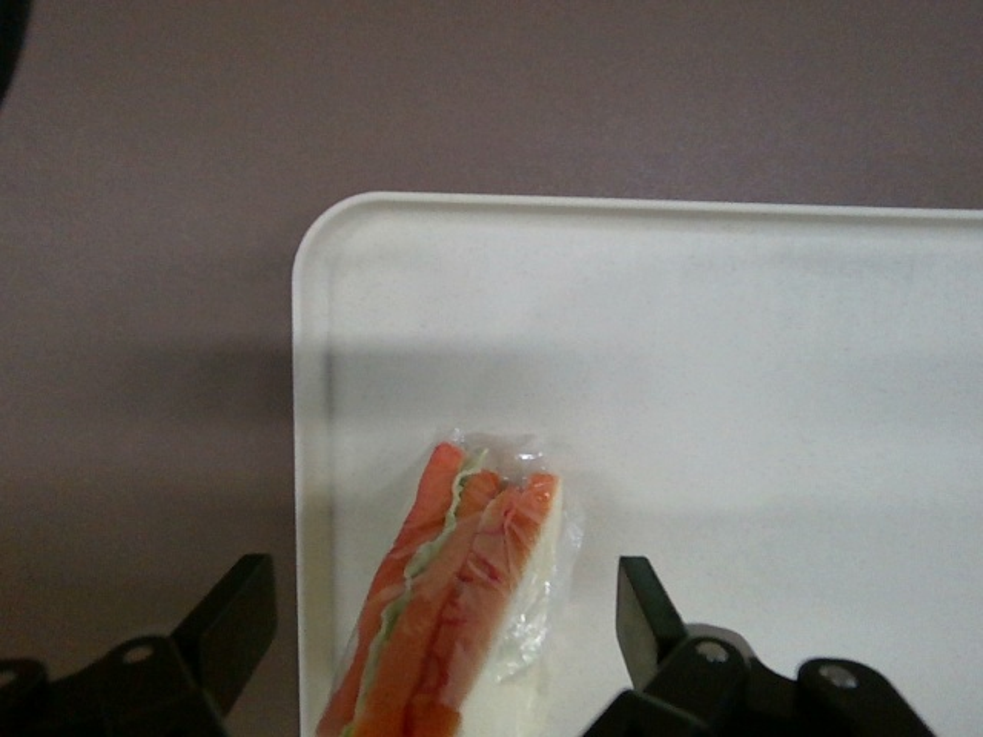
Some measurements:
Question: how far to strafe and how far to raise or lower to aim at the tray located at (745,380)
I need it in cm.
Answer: right: 11.0 / up: 3.9

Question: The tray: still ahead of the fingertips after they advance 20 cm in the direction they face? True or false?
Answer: false

